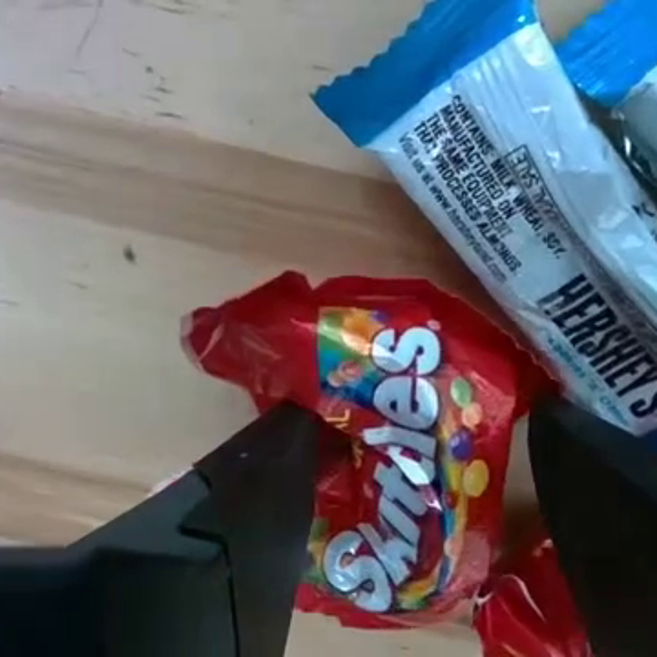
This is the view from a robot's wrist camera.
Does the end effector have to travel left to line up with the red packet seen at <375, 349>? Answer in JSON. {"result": true}
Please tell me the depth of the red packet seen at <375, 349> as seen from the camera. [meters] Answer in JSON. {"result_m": 0.093}
